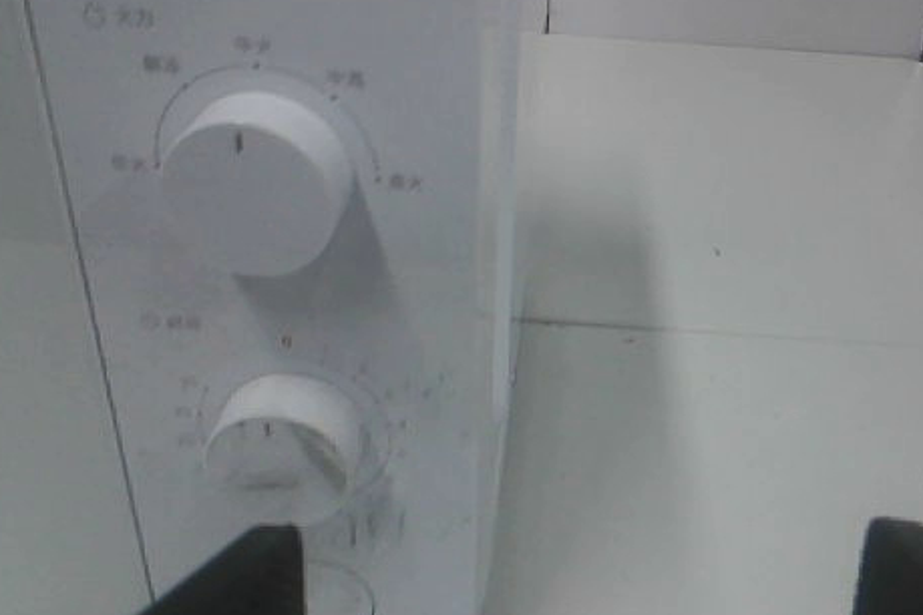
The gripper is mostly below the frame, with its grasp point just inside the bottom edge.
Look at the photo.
* **fingertip move to the round button at (256,175):** 2.6in left; 1.1in up; 4.2in forward
